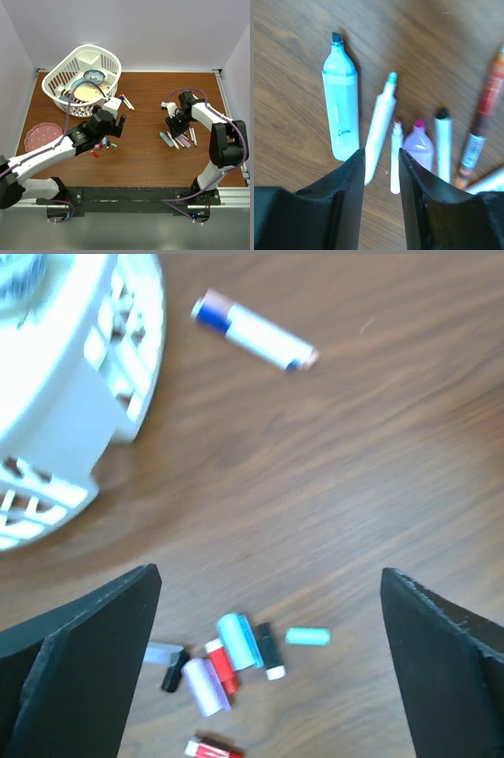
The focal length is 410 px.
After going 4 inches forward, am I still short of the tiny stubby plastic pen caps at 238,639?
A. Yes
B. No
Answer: B
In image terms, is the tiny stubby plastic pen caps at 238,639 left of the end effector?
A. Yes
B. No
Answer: A
